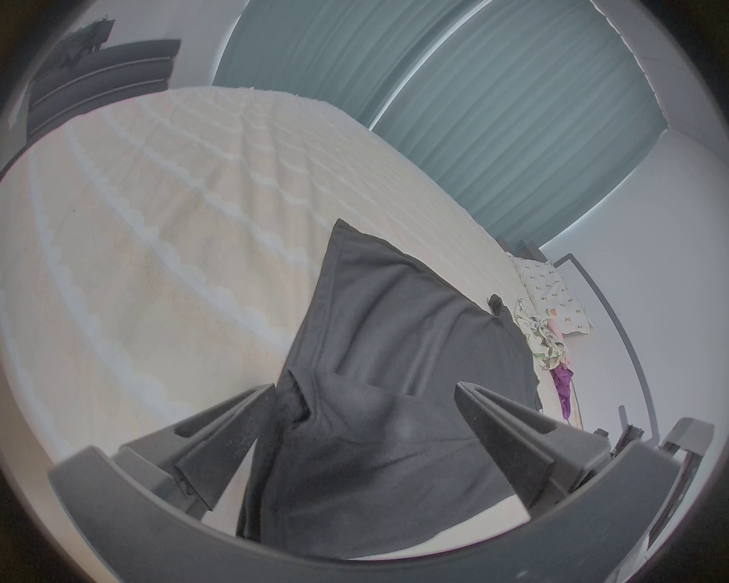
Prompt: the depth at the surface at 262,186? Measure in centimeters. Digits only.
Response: 20.5

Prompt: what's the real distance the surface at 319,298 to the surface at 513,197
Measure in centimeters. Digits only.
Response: 183.8

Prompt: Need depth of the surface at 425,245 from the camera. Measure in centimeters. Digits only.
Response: 37.9

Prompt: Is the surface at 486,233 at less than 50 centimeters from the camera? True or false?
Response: false

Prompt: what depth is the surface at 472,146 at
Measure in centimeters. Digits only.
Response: 110.1

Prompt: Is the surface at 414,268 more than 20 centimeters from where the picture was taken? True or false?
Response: true

